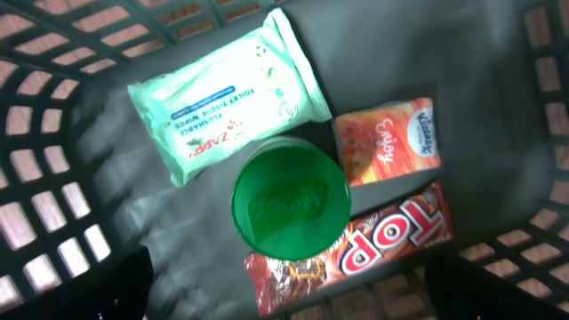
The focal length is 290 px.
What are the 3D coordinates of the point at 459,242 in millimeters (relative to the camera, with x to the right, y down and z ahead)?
(147, 70, 244)

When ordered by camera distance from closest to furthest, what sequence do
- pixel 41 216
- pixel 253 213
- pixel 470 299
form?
pixel 470 299
pixel 253 213
pixel 41 216

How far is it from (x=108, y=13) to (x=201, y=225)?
16.1 centimetres

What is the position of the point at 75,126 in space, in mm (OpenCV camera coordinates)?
(-162, -26, 219)

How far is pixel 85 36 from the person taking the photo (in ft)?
0.514

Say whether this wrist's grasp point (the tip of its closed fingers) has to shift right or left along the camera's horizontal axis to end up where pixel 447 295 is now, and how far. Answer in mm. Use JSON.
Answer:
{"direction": "right", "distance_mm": 48}

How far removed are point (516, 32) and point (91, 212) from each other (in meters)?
0.351

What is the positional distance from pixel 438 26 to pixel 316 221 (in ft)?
0.599

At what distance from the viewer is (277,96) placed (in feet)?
0.679

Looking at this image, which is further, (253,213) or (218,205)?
(218,205)

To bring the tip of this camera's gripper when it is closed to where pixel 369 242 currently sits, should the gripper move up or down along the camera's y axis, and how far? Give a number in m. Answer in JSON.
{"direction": "down", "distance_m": 0.032}

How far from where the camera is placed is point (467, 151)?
0.239 meters

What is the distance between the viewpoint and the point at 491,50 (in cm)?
22.2

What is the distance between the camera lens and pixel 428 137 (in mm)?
211

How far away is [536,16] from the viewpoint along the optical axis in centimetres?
20.3

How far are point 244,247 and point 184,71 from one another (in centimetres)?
14.7

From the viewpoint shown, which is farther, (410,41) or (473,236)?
(473,236)

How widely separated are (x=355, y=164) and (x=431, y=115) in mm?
67

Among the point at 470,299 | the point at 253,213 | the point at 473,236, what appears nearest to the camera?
the point at 470,299

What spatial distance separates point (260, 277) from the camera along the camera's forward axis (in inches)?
9.44

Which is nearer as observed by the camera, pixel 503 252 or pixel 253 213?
pixel 253 213

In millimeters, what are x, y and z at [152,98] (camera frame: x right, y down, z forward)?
(-94, -43, 201)

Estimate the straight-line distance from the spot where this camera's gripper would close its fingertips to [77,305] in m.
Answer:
0.056

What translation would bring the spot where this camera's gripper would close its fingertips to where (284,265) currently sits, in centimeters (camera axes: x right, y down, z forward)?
(-0.1, 5.1, 13.9)

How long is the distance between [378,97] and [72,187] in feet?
0.784

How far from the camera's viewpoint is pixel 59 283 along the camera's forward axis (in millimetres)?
176

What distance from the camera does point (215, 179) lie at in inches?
9.24
